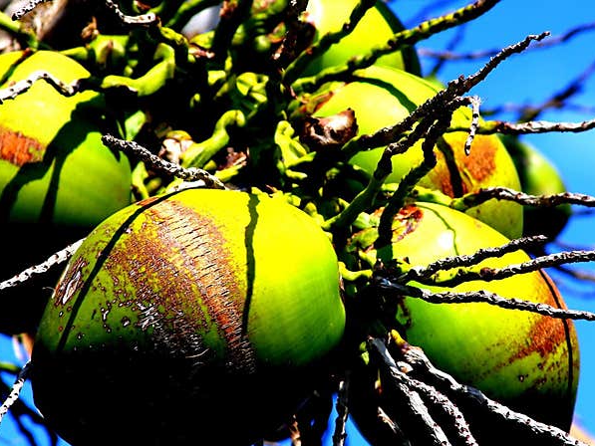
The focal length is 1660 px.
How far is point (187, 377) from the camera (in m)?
1.068
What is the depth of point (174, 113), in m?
1.290
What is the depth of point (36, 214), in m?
1.177
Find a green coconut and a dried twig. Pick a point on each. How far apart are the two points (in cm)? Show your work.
Green coconut: at (188, 327), depth ≈ 106.4 cm
Dried twig: at (589, 198), depth ≈ 115.3 cm
Difference in the image plane ≈ 28.2 cm
Depth difference = 115.3 - 106.4 = 8.9 cm
Total distance = sqrt(difference in the image plane^2 + depth difference^2) = sqrt(28.2^2 + 8.9^2) = 29.6 cm
